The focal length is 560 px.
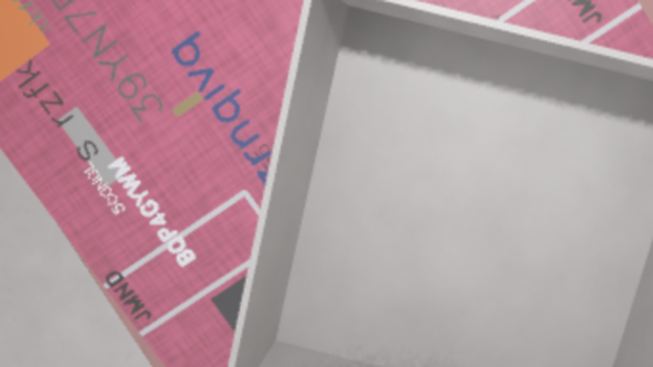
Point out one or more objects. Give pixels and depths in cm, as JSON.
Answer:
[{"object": "bin", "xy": [488, 244], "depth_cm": 33.1}]

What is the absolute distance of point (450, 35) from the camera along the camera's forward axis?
1.021 ft

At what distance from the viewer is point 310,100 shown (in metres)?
0.29

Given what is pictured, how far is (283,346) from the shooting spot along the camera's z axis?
36.7 cm

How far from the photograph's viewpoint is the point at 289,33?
1.098ft

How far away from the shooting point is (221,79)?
13.75 inches

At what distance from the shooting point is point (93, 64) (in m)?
0.36

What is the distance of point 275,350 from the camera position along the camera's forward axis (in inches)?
14.22

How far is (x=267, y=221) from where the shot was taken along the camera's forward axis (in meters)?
0.27
